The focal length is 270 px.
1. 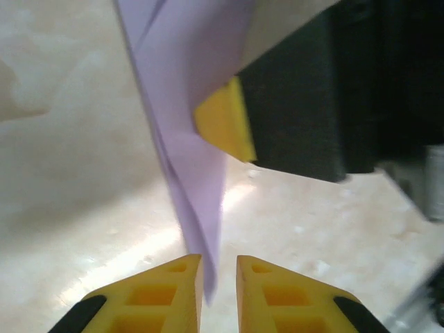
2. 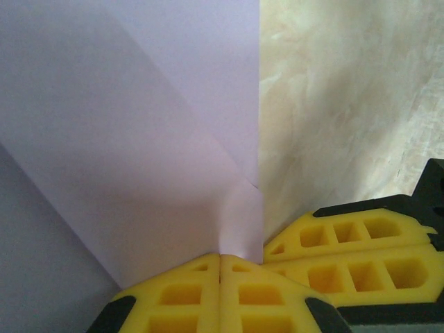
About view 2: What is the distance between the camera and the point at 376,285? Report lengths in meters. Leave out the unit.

0.084

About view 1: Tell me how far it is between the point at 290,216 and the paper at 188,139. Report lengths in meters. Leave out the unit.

0.086

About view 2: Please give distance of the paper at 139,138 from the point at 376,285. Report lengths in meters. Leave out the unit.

0.083

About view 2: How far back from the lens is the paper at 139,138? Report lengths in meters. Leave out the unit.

0.064

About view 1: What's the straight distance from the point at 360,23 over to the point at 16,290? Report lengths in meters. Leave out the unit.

0.165

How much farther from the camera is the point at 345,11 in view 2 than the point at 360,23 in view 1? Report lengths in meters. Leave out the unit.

0.026

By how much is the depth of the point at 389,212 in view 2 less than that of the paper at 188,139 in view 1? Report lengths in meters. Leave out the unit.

0.032

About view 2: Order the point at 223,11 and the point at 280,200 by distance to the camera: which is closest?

point at 223,11

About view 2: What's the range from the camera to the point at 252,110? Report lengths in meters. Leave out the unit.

0.089

